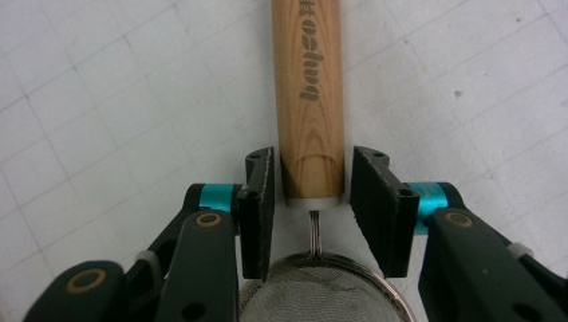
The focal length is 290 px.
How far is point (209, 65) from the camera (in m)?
0.110
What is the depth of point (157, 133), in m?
0.111
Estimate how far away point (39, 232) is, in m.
0.113
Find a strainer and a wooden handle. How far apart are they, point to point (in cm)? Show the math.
Strainer: pixel (320, 287), depth ≈ 9.1 cm
Wooden handle: pixel (306, 30), depth ≈ 8.2 cm
Offset in the image plane ≈ 7.7 cm
Depth offset = 9.1 − 8.2 = 0.9 cm
Total distance = √(offset in the image plane² + depth offset²) = √(7.7² + 0.9²) = 7.8 cm
